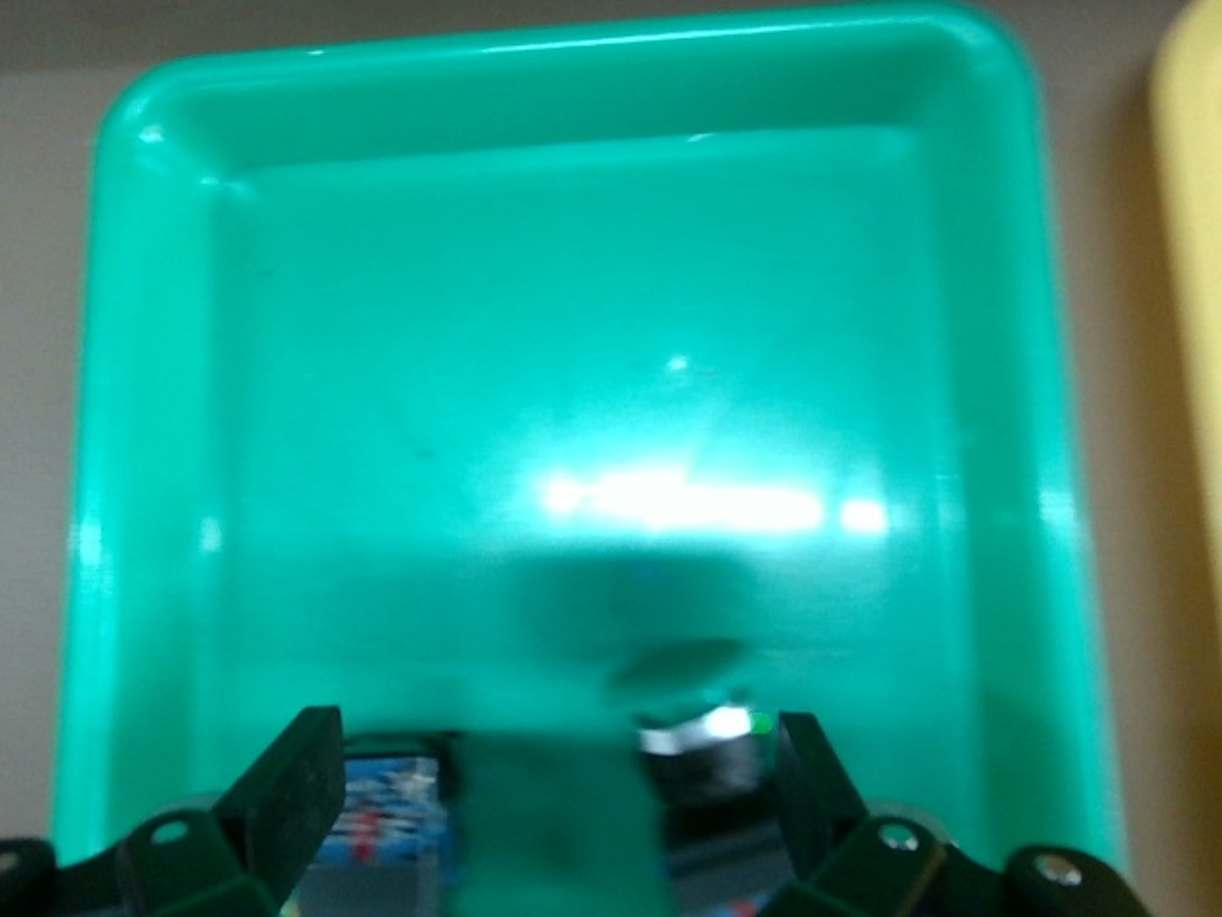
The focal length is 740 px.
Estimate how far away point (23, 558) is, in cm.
21.4
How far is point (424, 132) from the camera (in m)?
0.215
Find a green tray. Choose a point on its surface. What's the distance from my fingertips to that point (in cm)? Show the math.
Where the fingertips would meet: pixel (567, 730), depth ≈ 16.4 cm
Green tray: pixel (524, 362), depth ≈ 21.3 cm
Forward = object depth - fingertip depth = 21.3 - 16.4 = 4.9 cm
Right of the fingertips ≈ -1.6 cm
Down from the fingertips ≈ -8.8 cm
Distance = √(forward² + right² + down²) = √(4.9² + (-1.6)² + (-8.8)²) = 10.2 cm
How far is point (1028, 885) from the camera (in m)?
0.094
